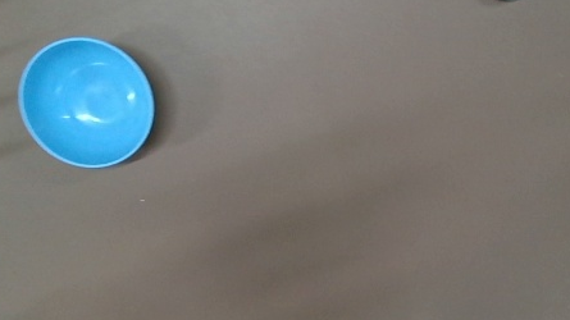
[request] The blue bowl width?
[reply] approx. 13.5 centimeters
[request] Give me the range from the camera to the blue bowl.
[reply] approx. 55.4 centimeters
